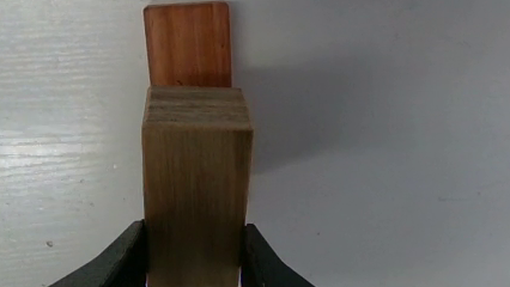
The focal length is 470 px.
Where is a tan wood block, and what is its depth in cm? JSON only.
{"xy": [196, 189], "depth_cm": 13.1}
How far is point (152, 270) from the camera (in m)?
0.144
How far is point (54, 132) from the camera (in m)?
0.189
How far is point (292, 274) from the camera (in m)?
0.099
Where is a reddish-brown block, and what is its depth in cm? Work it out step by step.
Position in the image: (188, 43)
Endpoints: (146, 44), (231, 44)
Size in the image = 231 - 146 = 85 px
Real size ≈ 3.0 cm
Depth = focal length * real size / size in the image = 470 * 3.0 / 85 = 16.6 cm
